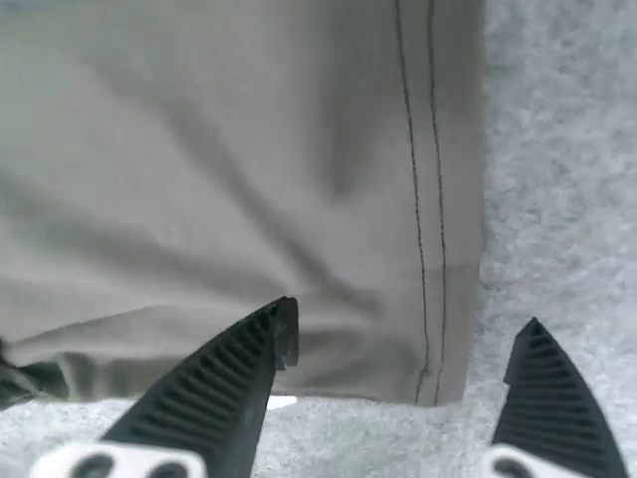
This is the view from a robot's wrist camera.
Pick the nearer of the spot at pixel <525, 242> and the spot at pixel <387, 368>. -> The spot at pixel <525, 242>.
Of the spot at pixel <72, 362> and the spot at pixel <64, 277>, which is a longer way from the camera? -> The spot at pixel <72, 362>.
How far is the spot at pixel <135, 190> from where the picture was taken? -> About 14.4 cm.
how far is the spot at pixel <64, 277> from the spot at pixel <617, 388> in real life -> About 22.8 cm.
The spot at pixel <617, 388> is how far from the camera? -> About 19.6 cm.
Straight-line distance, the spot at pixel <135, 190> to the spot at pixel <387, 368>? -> About 11.7 cm.
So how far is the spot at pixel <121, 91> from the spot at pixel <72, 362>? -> About 12.2 cm.
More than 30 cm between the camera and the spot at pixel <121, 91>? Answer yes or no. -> No.
